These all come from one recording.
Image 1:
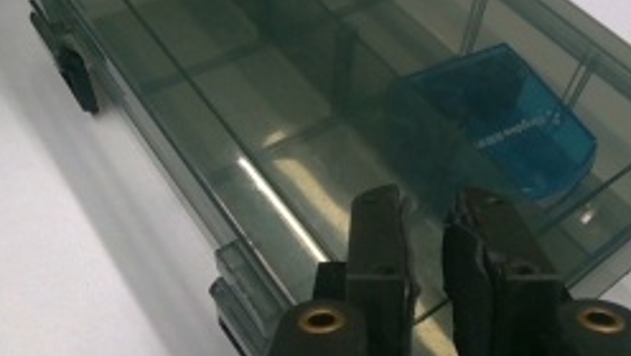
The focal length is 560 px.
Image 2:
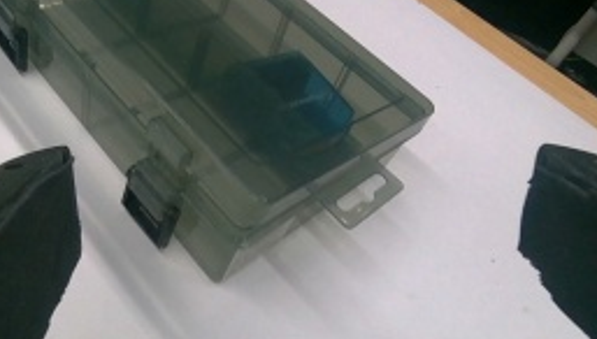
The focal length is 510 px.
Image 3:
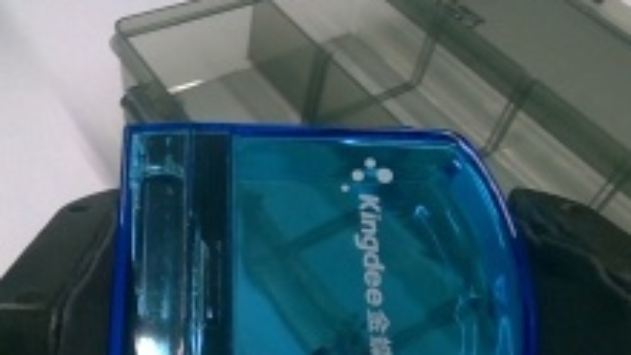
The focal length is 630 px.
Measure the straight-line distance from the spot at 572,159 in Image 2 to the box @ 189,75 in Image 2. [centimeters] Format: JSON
{"answer_cm": 21.1}
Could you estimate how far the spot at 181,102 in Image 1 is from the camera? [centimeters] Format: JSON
{"answer_cm": 20.4}
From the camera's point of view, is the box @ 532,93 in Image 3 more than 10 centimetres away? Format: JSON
{"answer": true}
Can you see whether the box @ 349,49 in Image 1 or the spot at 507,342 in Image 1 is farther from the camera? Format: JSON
{"answer": "box @ 349,49 in Image 1"}
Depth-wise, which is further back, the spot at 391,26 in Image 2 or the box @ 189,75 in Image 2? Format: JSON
{"answer": "spot at 391,26 in Image 2"}
